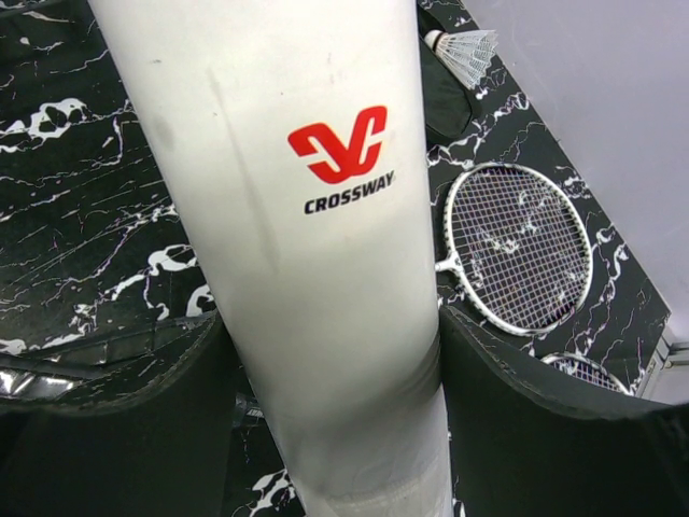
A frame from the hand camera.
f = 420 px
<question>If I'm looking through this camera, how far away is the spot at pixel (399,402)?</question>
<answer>Depth: 119 mm.</answer>
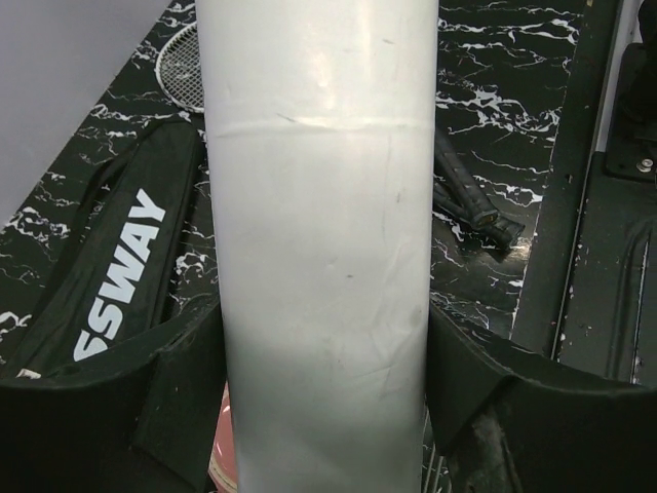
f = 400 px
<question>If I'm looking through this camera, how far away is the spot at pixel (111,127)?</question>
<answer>Depth: 639 mm.</answer>
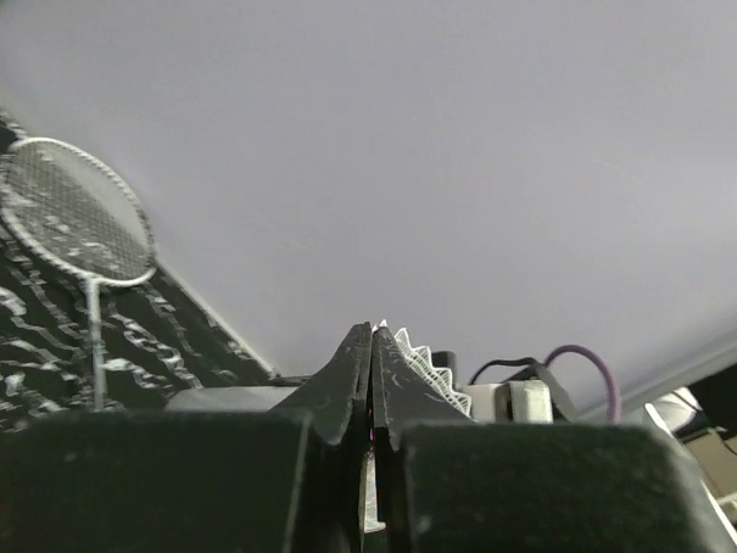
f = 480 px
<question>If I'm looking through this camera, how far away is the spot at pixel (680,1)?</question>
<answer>Depth: 545 mm.</answer>
